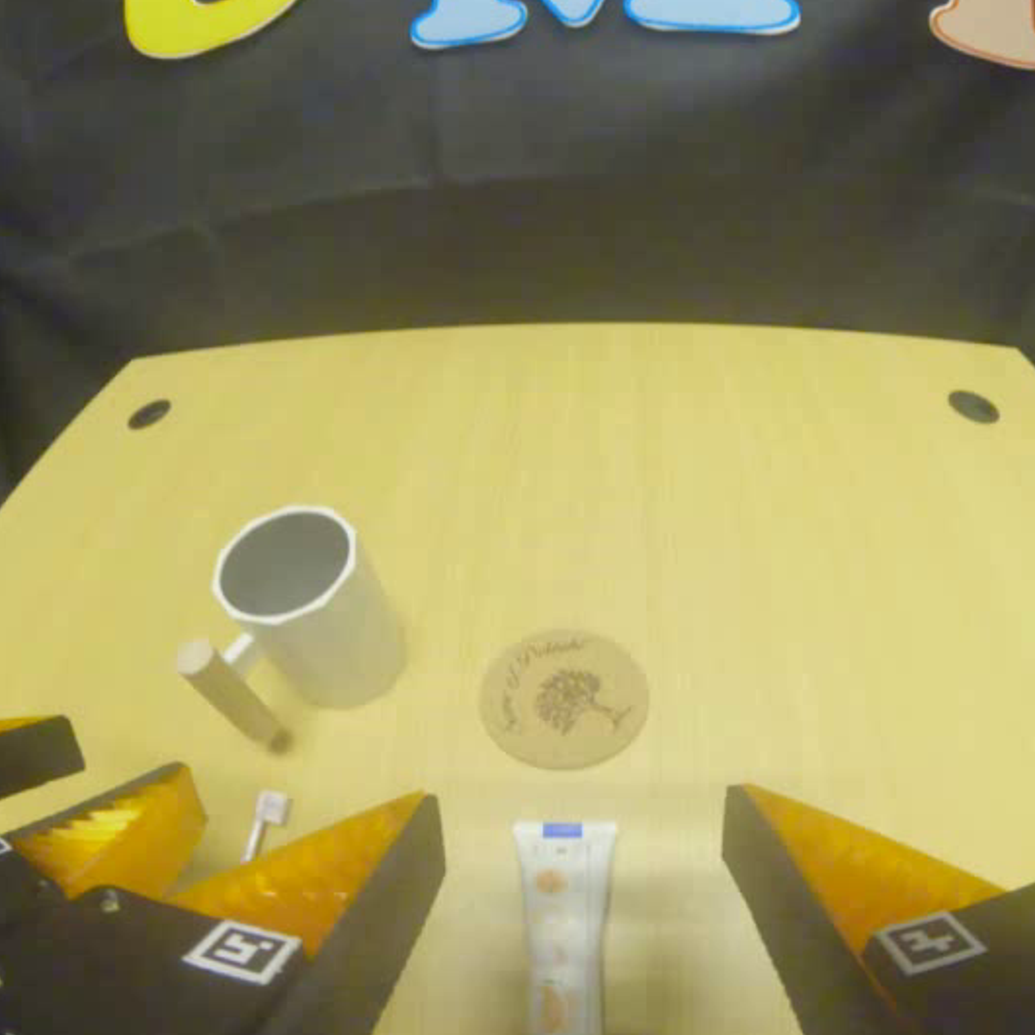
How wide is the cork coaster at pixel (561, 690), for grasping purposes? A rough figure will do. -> 92 mm
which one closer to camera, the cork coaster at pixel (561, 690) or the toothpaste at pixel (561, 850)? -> The toothpaste
